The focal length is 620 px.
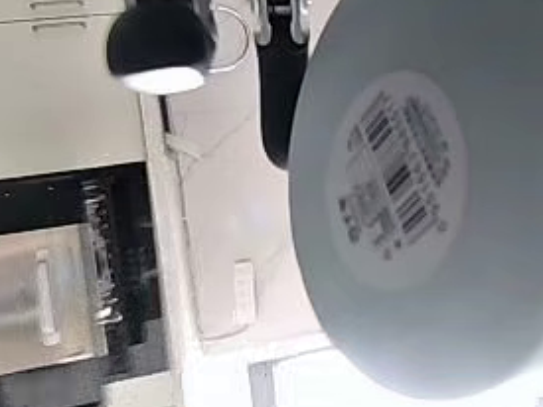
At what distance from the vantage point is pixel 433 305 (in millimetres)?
93

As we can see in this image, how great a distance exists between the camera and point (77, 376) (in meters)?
1.36

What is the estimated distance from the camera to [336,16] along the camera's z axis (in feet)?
0.39

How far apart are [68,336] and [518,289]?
4.491ft

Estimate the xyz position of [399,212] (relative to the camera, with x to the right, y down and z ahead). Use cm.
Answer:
(2.1, 0.2, 10.0)

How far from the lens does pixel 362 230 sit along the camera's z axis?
0.11 meters

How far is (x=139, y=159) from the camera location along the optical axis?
1657 millimetres

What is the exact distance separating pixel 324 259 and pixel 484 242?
0.129ft

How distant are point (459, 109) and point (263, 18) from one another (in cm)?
7.6

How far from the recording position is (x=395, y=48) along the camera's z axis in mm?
101

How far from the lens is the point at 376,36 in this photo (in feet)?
0.35

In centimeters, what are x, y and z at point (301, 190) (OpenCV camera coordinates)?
(0.6, -0.3, 12.8)

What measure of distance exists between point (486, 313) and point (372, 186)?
3.1 centimetres

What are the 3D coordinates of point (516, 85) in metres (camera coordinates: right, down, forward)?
(0.034, -0.016, 0.080)

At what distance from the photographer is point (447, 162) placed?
0.09 m

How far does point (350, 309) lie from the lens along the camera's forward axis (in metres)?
0.11
